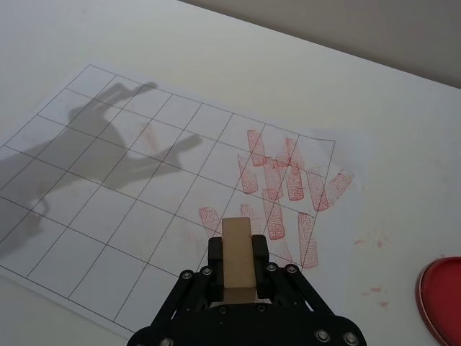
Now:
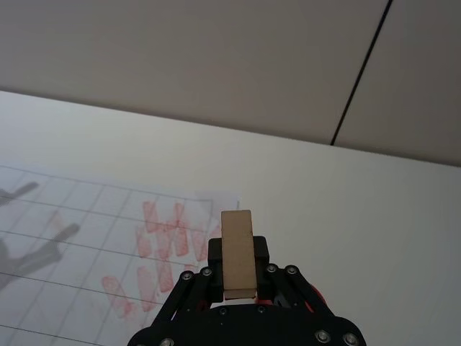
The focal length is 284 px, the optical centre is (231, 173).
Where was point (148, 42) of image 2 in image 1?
out of view
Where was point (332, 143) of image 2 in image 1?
out of view
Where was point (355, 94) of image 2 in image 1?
out of view
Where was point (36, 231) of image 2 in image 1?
[125, 141]
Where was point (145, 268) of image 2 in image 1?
[251, 207]
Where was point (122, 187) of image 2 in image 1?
[223, 107]
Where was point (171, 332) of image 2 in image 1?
on the gripper
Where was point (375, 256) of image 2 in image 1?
out of view
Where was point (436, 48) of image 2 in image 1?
out of view
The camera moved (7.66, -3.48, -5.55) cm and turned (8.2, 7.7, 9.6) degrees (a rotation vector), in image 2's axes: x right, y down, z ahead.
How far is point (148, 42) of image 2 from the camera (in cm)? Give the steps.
Match in image 1: out of view, so can't triangulate
Estimated depth: about 39.1 cm
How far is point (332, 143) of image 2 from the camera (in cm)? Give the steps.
Match in image 1: out of view, so can't triangulate
Estimated depth: about 44.3 cm
